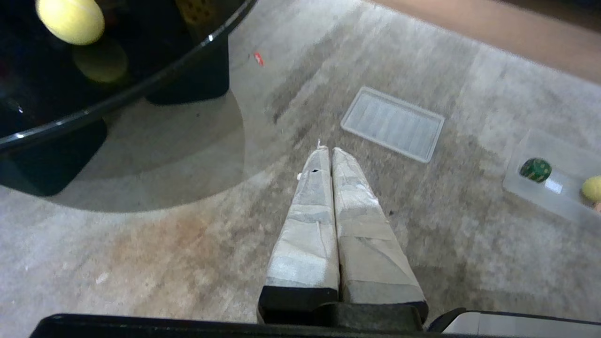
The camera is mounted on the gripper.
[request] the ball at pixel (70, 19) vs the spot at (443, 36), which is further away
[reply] The spot at (443, 36).
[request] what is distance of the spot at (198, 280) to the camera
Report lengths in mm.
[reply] 670 mm.
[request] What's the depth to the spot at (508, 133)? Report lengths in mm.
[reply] 894 mm.
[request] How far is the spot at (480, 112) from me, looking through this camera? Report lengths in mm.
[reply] 930 mm.
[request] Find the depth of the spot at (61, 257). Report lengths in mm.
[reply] 691 mm.
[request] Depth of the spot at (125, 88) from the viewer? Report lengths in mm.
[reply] 345 mm.
